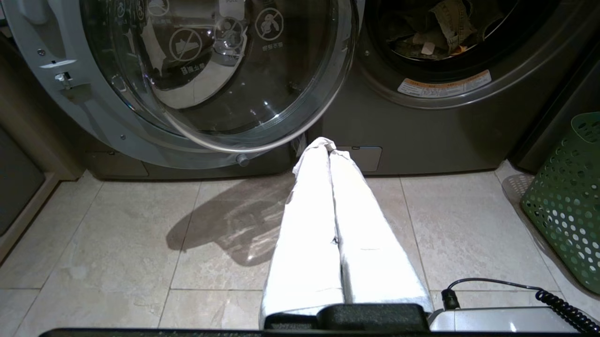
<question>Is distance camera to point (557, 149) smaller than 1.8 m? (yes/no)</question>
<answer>Yes.</answer>
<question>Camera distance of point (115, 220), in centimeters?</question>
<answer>95.2 cm.</answer>
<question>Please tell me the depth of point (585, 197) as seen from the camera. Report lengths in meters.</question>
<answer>0.717 m.</answer>
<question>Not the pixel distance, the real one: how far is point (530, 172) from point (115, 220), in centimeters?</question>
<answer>139.3 cm.</answer>
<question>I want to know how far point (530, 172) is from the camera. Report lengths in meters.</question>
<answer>1.041 m.</answer>
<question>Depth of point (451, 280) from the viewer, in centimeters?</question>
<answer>80.4 cm.</answer>
